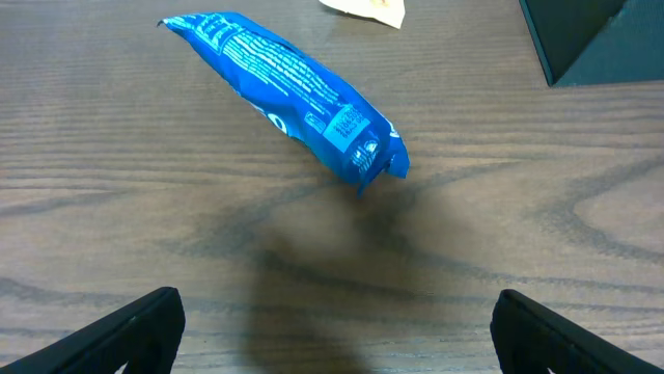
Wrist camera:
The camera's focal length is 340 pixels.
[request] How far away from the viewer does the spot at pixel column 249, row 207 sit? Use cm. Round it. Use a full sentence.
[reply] In this image, the depth of the spot at pixel column 249, row 207 is roughly 21 cm.
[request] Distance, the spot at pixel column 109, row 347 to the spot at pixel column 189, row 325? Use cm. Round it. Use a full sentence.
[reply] A straight line from the spot at pixel column 109, row 347 to the spot at pixel column 189, row 325 would be 13 cm long.
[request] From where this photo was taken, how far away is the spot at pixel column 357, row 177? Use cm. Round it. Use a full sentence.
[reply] The spot at pixel column 357, row 177 lies at roughly 18 cm from the camera.
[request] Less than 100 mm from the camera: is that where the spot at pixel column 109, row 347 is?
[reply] yep
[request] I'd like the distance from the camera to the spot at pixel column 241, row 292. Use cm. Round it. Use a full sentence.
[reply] From the viewpoint of this photo, the spot at pixel column 241, row 292 is 19 cm away.
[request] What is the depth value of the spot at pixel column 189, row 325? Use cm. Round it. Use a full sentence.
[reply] In this image, the depth of the spot at pixel column 189, row 325 is roughly 19 cm.
